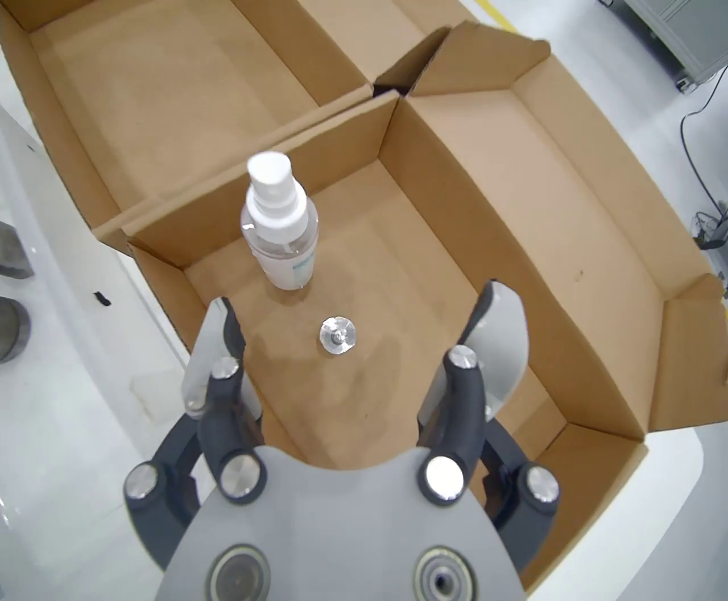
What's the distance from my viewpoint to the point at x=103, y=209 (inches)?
approx. 7 inches

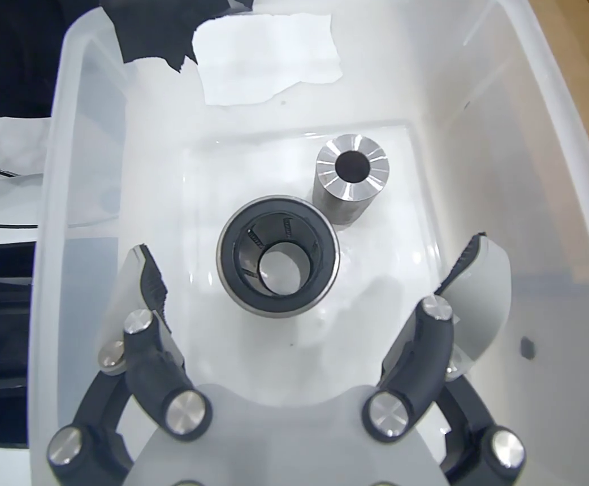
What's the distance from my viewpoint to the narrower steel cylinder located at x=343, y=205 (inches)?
approx. 6 inches

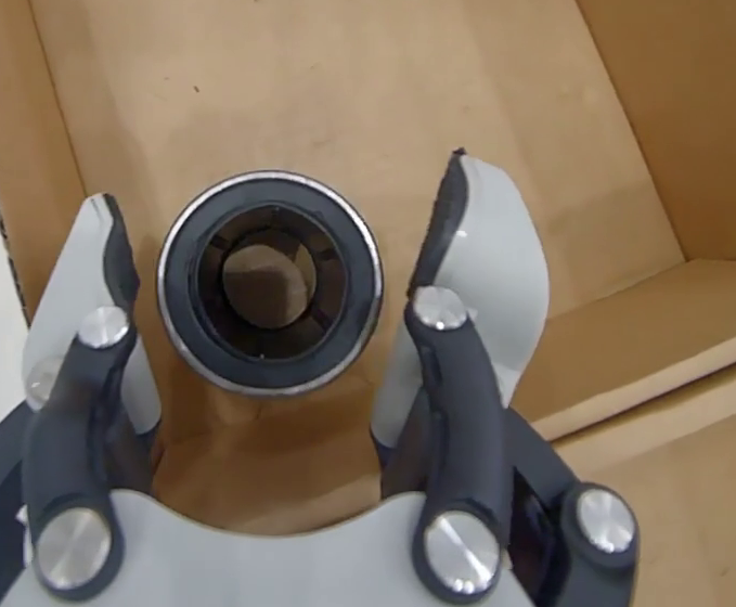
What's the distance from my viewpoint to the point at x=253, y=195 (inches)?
approx. 4 inches

